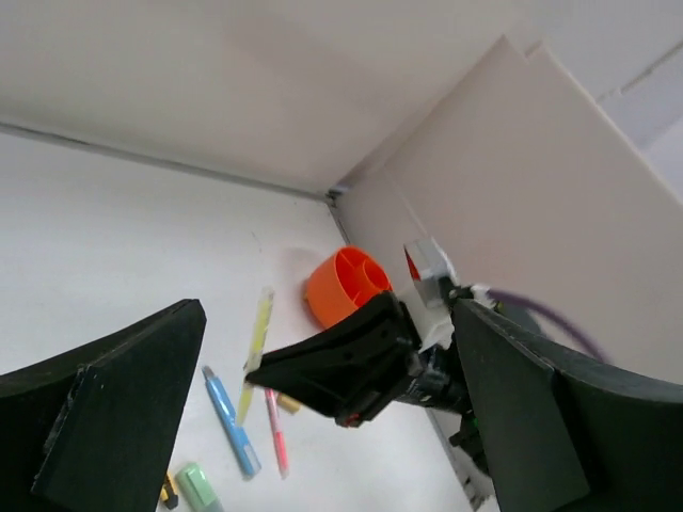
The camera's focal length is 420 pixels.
Along the viewing direction, how far away is the point at (123, 58), in cm?
Answer:
51.4
Depth estimate for the point at (558, 27), please. Give it in cm.
Answer:
80.8
Identify the one closer to the camera: the point at (82, 229) or the point at (522, 332).
Answer:
point at (522, 332)
For this image, is the point at (524, 467) less than 3.7 cm away from the camera?
Answer:
No
Out of the point at (469, 491) and the point at (118, 169), which one is the farther away?
Answer:
point at (469, 491)
